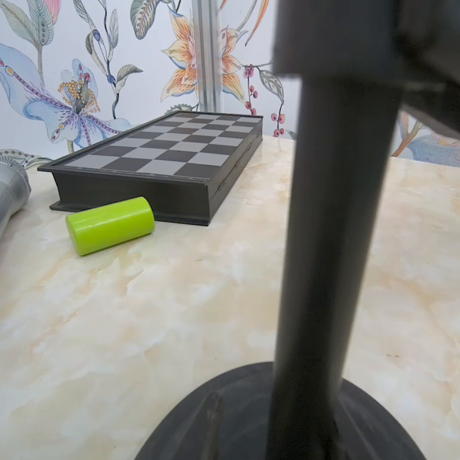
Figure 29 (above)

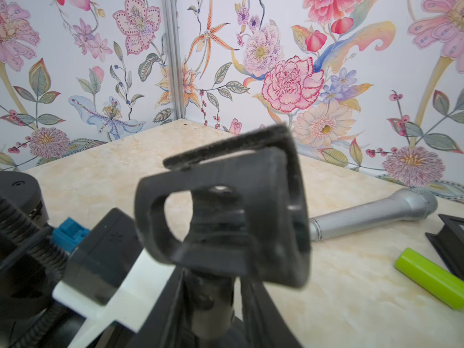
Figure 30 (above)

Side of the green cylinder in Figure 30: right.
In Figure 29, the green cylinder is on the left.
